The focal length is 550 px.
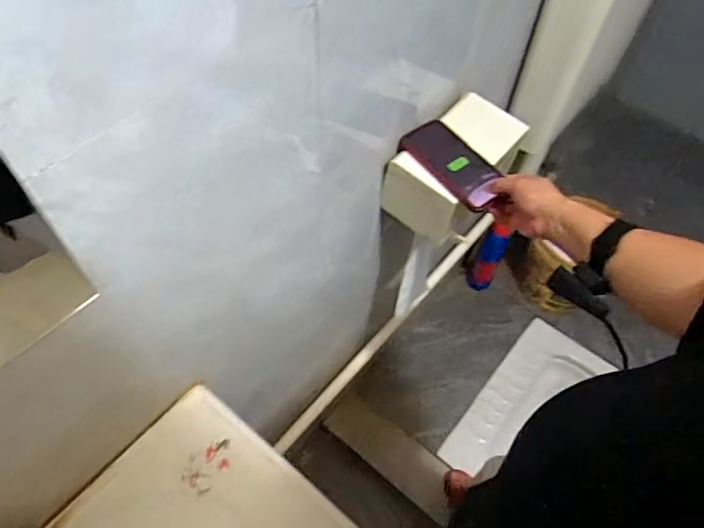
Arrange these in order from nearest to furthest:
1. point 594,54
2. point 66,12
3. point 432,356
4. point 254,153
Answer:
point 66,12, point 254,153, point 594,54, point 432,356

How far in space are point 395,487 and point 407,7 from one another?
112.1cm

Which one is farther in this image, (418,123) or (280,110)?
(418,123)

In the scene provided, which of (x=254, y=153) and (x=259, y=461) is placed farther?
(x=259, y=461)

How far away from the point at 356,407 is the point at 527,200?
2.931 ft

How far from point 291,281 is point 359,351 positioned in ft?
1.565

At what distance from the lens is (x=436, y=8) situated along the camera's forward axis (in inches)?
28.32

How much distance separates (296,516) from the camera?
0.658 m

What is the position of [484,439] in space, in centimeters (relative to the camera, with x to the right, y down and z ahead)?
(34.4, 45.7, 142.3)

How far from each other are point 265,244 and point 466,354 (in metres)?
1.042

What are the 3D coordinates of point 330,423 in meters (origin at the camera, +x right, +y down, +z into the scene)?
(-0.056, 0.411, 1.409)

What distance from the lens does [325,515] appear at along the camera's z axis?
2.142 ft

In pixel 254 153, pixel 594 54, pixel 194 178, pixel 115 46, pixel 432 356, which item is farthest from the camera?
pixel 432 356

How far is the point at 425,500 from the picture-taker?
1353 millimetres

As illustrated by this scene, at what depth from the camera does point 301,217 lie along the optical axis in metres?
0.706

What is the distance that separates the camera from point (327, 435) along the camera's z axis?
1.397 m

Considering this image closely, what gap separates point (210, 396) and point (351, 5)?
49.8 cm

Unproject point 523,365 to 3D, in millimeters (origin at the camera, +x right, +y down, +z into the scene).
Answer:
(496, 293, 1576)

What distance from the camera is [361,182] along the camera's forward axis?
2.605ft

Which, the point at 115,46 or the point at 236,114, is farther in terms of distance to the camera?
the point at 236,114

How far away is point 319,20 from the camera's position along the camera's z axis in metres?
0.503

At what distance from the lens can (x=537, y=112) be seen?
1167 millimetres

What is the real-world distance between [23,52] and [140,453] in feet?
1.632
